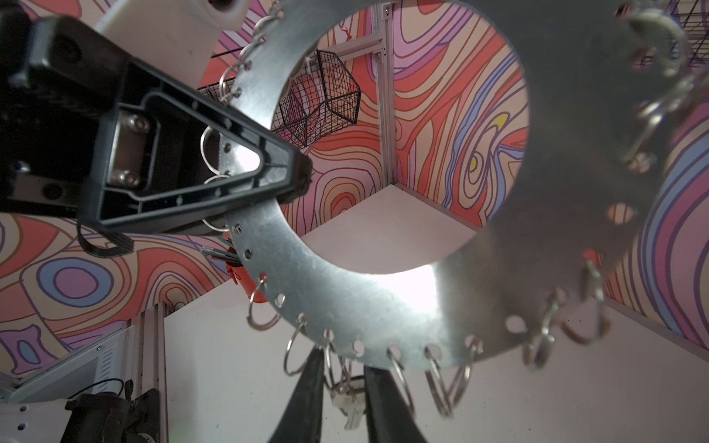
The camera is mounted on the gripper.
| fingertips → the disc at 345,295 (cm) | 2.8 |
